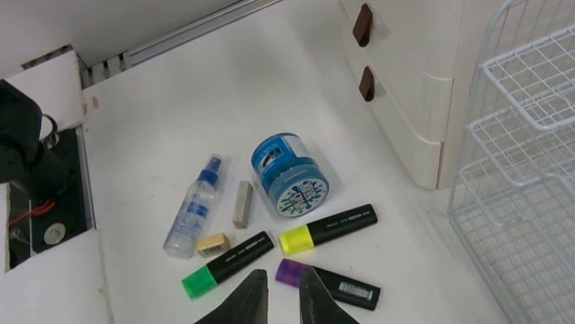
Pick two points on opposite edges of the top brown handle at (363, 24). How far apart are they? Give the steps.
Physical size ≈ 3.9 cm
Edge pixels: (360, 45), (366, 5)
Apparent size = √((366 − 360)² + (45 − 5)²) = 40 px
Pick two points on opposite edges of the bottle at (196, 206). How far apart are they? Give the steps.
Physical size ≈ 3.0 cm
Edge pixels: (183, 201), (208, 211)
Apparent size = √((208 − 183)² + (211 − 201)²) = 27 px
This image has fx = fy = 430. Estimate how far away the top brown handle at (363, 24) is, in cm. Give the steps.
Distance from the camera = focal length × physical size ÷ apparent size = 430 × 3.9 ÷ 40 = 41.9 cm
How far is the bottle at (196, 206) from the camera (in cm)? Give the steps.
Distance from the camera = focal length × physical size ÷ apparent size = 430 × 3.0 ÷ 27 = 47.8 cm
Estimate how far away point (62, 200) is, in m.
0.56
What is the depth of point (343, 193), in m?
0.48
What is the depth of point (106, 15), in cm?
73.6
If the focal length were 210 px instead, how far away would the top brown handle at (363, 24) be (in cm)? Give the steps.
Distance from the camera = focal length × physical size ÷ apparent size = 210 × 3.9 ÷ 40 = 20.5 cm
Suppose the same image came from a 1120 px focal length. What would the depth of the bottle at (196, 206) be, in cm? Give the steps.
Distance from the camera = focal length × physical size ÷ apparent size = 1120 × 3.0 ÷ 27 = 124.4 cm
